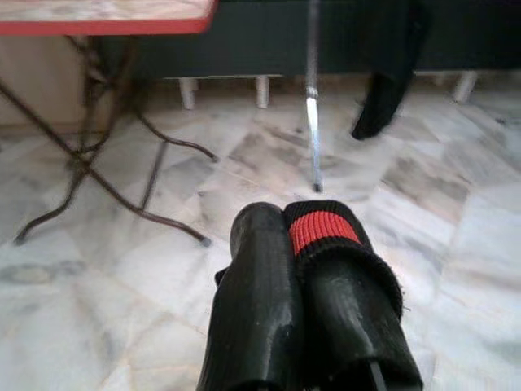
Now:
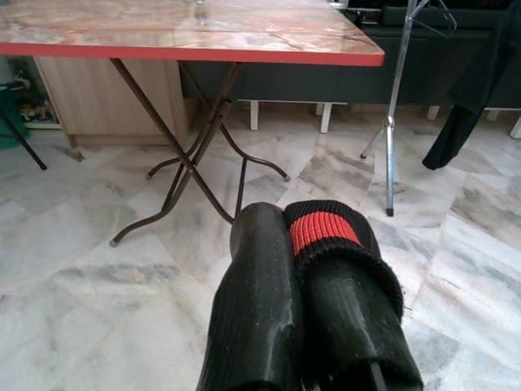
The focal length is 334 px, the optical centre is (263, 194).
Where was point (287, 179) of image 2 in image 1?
[216, 160]
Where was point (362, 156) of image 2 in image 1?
[299, 131]
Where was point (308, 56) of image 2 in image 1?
[123, 26]
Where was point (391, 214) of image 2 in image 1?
[318, 190]
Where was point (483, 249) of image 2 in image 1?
[407, 220]
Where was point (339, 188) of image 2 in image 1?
[269, 166]
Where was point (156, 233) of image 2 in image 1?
[66, 227]
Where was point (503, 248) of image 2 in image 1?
[427, 218]
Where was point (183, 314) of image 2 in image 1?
[84, 311]
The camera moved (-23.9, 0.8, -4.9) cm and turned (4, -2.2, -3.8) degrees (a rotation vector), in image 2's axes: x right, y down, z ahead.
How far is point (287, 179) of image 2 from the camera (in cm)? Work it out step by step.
Match in image 1: (216, 160)
Lens distortion: small
With the camera's turn undone = (216, 160) rotated by (-4, 2.2, 3.8) degrees = (231, 181)
Shift in x = 231 - 287 = -56 px
Pixels from centre = 231 - 263 = -32 px
Depth = (focal length · move right - pixels from centre · move ahead) / shift = (334 · (-23.9) - (-32) · (-4.9)) / (-56) = (-7982.6 - 156.8) / (-56) = -8139.4 / (-56) = 145.3 cm
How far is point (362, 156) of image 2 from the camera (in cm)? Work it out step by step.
Match in image 1: (299, 131)
Lens distortion: small
With the camera's turn undone = (299, 131) rotated by (-4, 2.2, 3.8) degrees = (315, 158)
Shift in x = 315 - 362 = -47 px
Pixels from centre = 315 - 263 = 52 px
Depth = (focal length · move right - pixels from centre · move ahead) / shift = (334 · (-23.9) - 52 · (-4.9)) / (-47) = (-7982.6 - (-254.8)) / (-47) = -7727.8 / (-47) = 164.4 cm
